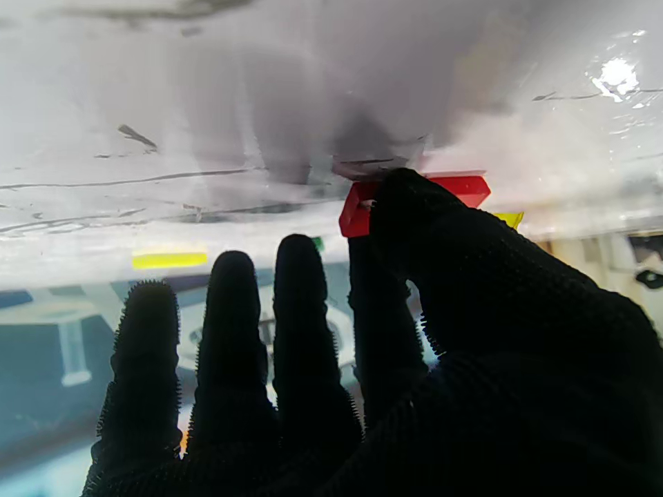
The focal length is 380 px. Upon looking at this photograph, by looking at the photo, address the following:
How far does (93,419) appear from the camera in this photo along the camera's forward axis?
572 mm

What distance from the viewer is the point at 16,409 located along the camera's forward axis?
0.521 m

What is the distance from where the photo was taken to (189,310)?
26.93 inches

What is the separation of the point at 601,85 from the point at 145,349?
0.388 ft

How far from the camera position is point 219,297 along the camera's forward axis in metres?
0.108

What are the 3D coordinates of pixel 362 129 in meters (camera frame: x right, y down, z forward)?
(0.006, -0.022, 0.070)

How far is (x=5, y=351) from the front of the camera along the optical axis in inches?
21.15

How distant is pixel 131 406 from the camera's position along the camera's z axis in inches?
3.73

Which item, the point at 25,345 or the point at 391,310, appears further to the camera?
the point at 25,345

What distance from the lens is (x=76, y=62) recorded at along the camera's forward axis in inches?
1.67

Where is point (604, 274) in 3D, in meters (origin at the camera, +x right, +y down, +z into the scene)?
(1.344, 0.127, 1.850)

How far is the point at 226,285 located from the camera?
11.0 centimetres

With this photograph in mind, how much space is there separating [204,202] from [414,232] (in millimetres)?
59

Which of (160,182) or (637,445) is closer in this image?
(637,445)

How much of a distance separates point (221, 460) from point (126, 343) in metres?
0.046

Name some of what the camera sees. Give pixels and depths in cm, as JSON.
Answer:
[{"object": "red domino", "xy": [472, 187], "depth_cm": 10.1}]

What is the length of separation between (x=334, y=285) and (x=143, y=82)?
855mm
